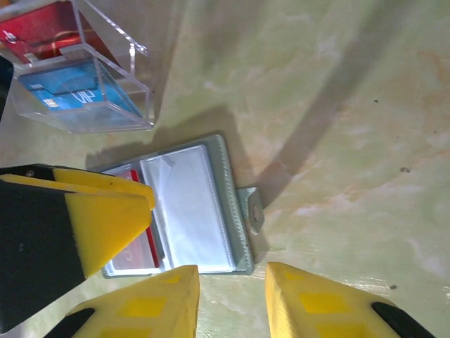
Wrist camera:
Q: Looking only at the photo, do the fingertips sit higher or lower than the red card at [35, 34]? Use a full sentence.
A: In the photo, the fingertips appear lower than the red card at [35, 34].
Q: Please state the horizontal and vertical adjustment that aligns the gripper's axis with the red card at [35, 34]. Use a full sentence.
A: The sideways and vertical offset from the gripper's axis to the red card at [35, 34] is 5.3 inches to the left and 3.1 inches up.
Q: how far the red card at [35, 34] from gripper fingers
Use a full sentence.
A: From the fingertips, the distance to the red card at [35, 34] comes to 8.2 inches.
